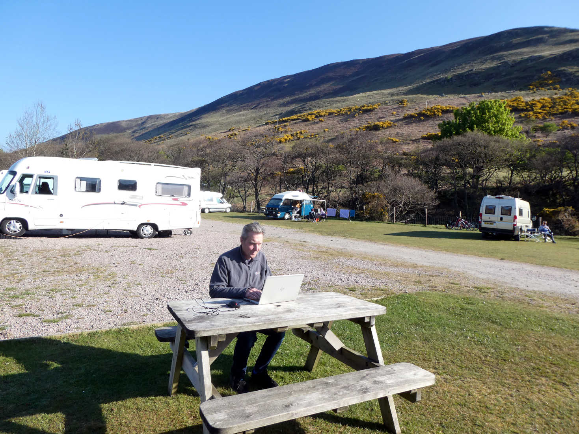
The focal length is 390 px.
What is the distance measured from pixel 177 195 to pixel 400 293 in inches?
426

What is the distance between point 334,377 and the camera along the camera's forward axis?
2906mm

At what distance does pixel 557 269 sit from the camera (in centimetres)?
1151

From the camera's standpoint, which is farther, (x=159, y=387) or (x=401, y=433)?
(x=159, y=387)

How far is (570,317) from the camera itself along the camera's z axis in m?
6.09

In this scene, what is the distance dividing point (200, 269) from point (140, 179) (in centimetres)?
710

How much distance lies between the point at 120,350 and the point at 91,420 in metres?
1.35

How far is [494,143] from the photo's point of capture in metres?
31.1

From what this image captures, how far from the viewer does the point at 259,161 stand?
4131cm

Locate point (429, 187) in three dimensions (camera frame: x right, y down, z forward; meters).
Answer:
(12.77, -2.68, 35.31)

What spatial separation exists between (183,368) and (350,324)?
8.92 feet

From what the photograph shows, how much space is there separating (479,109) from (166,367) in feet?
157

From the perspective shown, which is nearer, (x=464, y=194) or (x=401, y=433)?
(x=401, y=433)

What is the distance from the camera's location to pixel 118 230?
15.1 m

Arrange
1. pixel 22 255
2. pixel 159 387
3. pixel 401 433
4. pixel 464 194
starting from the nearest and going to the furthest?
pixel 401 433 < pixel 159 387 < pixel 22 255 < pixel 464 194

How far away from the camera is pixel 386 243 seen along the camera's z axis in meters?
17.1

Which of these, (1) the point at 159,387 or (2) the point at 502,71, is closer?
(1) the point at 159,387

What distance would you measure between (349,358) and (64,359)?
9.52 feet

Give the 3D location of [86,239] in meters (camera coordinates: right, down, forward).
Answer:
(-7.33, 0.80, 13.97)

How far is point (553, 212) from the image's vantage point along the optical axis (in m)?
26.6

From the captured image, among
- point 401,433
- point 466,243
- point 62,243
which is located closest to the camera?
point 401,433

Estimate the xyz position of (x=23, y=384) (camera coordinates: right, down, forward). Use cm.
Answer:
(-236, 149, 343)

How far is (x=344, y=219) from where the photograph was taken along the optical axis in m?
33.1
